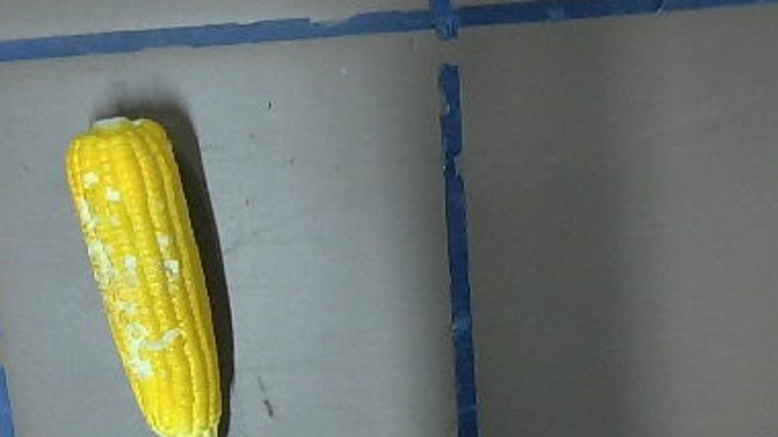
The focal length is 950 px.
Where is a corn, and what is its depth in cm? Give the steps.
Location: (122, 167)
Edge pixels: (105, 313), (204, 286)
Size in pixels = sqrt((204 - 105)^2 + (313 - 286)^2) = 103 px
Real size ≈ 4.6 cm
Distance = focal length * real size / size in pixels = 950 * 4.6 / 103 = 42.4 cm
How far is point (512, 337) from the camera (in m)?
0.48
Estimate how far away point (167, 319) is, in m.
0.43
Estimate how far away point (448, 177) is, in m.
0.47
